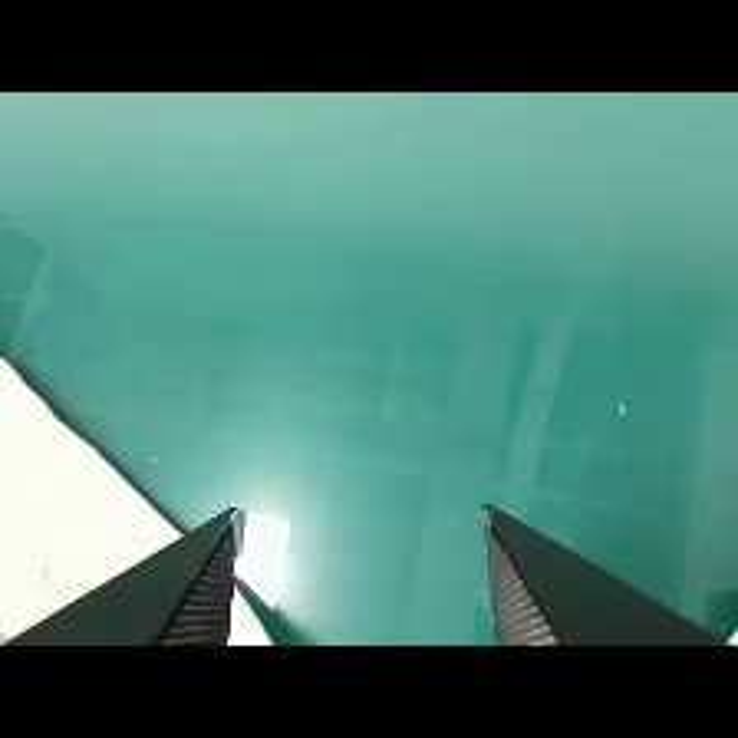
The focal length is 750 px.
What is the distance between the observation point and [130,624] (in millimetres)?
111

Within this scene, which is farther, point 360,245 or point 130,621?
point 360,245

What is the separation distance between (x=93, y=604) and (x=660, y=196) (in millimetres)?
462

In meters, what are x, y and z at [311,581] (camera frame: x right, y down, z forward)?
(-0.006, 0.105, 0.461)

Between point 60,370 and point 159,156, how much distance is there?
0.179m

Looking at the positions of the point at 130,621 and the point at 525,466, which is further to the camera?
the point at 525,466

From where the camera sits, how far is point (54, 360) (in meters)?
0.552

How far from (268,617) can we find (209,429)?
13.0 cm

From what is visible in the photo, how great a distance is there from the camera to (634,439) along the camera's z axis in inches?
17.37

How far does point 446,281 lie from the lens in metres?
0.494

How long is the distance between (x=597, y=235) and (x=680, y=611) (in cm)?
23.0

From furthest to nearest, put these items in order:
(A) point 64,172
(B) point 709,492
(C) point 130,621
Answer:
(A) point 64,172 > (B) point 709,492 > (C) point 130,621

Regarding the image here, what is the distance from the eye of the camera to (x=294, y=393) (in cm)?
50.0

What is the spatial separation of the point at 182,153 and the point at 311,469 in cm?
26.7

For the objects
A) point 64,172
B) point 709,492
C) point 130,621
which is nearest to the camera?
point 130,621

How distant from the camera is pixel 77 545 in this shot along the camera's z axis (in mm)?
504

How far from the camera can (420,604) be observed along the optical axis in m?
0.445

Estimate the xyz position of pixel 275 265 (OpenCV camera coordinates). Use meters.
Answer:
(-0.032, -0.101, 0.528)

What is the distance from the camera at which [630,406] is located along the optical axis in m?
0.447

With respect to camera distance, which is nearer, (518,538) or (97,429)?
(518,538)

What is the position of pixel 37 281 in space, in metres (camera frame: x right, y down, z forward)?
(-0.215, -0.098, 0.575)

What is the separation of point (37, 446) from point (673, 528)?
1.356 ft

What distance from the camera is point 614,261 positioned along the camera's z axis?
47.1 cm
